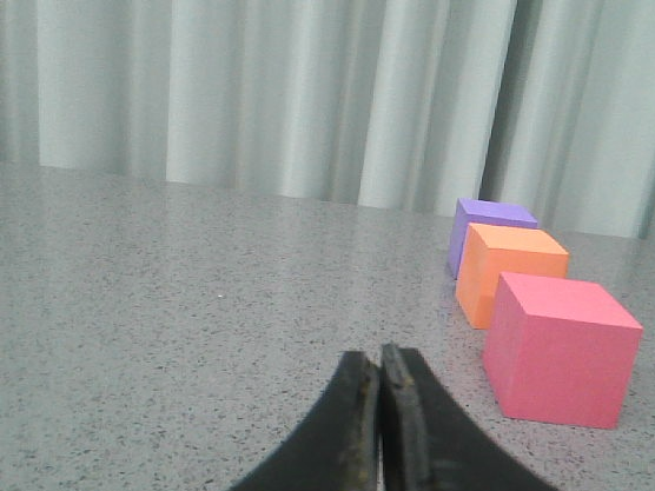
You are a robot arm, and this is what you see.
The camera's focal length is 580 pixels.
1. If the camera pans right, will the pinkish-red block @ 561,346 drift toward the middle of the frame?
Yes.
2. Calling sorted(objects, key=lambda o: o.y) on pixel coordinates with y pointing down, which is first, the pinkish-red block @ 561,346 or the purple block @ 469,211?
The purple block.
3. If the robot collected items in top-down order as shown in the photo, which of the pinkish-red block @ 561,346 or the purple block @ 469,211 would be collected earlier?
The purple block.
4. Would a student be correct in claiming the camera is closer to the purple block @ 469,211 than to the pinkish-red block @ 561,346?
No.
